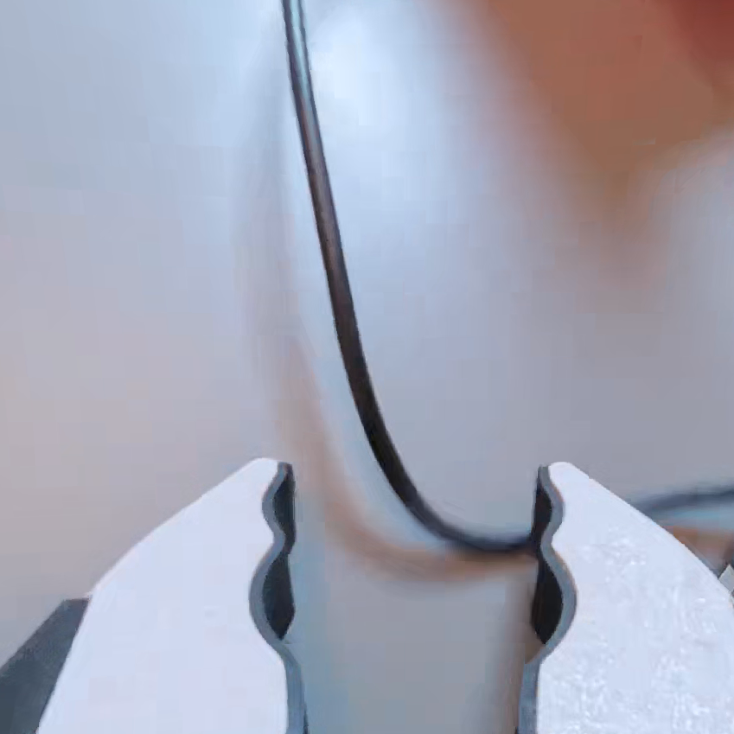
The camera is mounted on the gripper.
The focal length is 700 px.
The spot at <379, 546> or the spot at <172, 200>: which one is farther away from the camera?
A: the spot at <379, 546>
B: the spot at <172, 200>
B
Check whether the distance from the camera to the spot at <471, 86> exceeds 0.1 meters.
A: Yes
B: No
A
distance the spot at <471, 86> and the spot at <416, 333>
A: 0.033 meters
B: 0.016 meters
C: 0.069 meters
D: 0.145 meters
C
Which of the spot at <36, 233> and the spot at <502, 654> is at the front, depth-wise?
A: the spot at <502, 654>
B: the spot at <36, 233>
A
